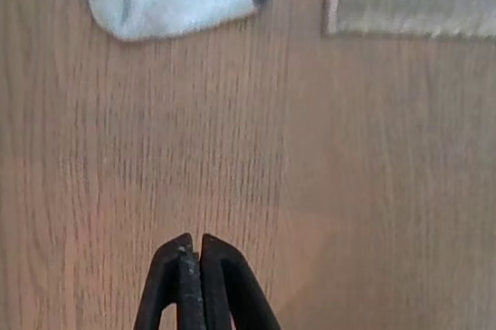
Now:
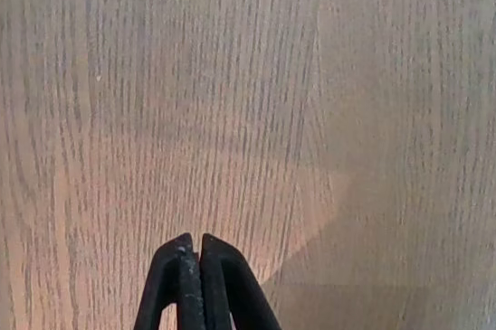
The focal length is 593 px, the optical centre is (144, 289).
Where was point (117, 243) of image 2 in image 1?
[119, 302]
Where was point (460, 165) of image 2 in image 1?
[415, 233]
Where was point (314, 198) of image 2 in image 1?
[291, 261]
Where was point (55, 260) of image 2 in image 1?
[64, 318]
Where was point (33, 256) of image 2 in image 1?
[44, 314]
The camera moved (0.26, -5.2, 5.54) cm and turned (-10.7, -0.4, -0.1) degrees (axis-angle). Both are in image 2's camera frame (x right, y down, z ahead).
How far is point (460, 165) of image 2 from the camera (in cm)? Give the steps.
Match in image 1: (415, 233)
Lens distortion: small
Corrected for the turn = (415, 233) rotated by (10.7, 0.4, 0.1) degrees = (430, 118)
Shift in y = 118 - 165 = -47 px
Pixels from centre = 118 - 289 = -171 px
Depth = (focal length · move down - pixels from centre · move ahead) / shift = (593 · (-5.2) - (-171) · 5.54) / (-47) = (-3083.6 - (-947.34)) / (-47) = -2136.26 / (-47) = 45.5 cm
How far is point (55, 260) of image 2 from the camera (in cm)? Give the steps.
Match in image 1: (64, 318)
Lens distortion: small
Corrected for the turn = (64, 318) rotated by (10.7, 0.4, 0.1) degrees = (68, 207)
Shift in y = 207 - 260 = -53 px
Pixels from centre = 207 - 289 = -82 px
Depth = (focal length · move down - pixels from centre · move ahead) / shift = (593 · (-5.2) - (-82) · 5.54) / (-53) = (-3083.6 - (-454.28)) / (-53) = -2629.32 / (-53) = 49.6 cm
